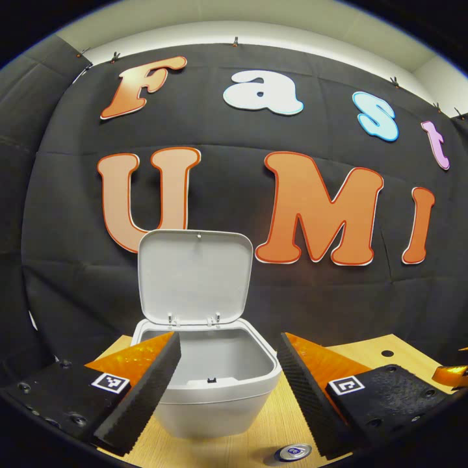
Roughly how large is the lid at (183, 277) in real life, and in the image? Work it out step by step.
True span ≈ 20.9 cm
Edges: (138, 277), (249, 277)
Span in the image = 249 − 138 = 111 px
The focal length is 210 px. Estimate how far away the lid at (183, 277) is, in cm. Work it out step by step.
Depth = focal length × true span / span in the image = 210 × 20.9 / 111 = 39.5 cm
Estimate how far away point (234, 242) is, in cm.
38.1
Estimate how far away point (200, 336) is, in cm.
38.4
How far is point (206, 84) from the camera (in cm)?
46.5
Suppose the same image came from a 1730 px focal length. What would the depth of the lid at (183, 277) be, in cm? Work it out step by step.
Depth = focal length × true span / span in the image = 1730 × 20.9 / 111 = 325.7 cm
